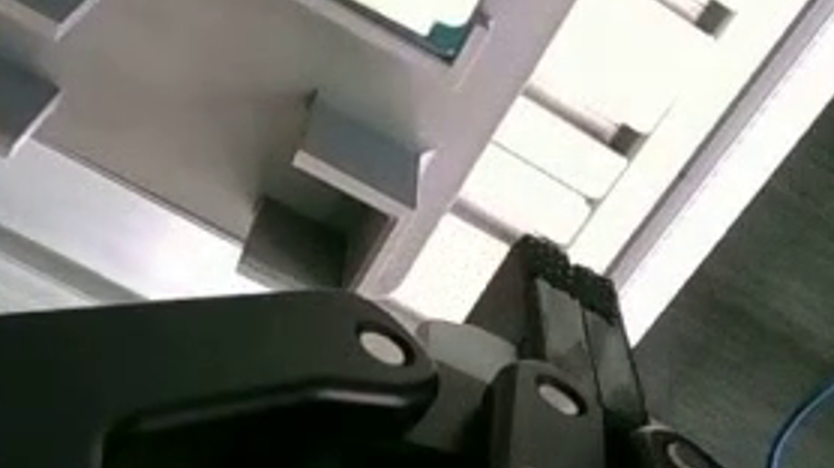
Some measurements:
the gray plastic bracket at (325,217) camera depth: 0.34 m
